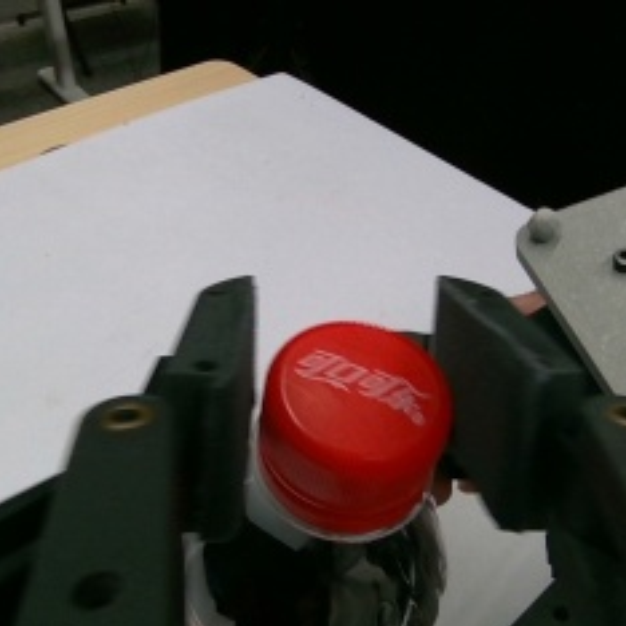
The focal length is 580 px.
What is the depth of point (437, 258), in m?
0.443
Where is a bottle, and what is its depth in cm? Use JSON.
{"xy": [354, 520], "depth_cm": 9.1}
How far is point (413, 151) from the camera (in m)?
0.537
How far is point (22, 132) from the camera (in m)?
0.529
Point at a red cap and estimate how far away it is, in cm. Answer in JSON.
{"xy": [354, 432], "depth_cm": 8.9}
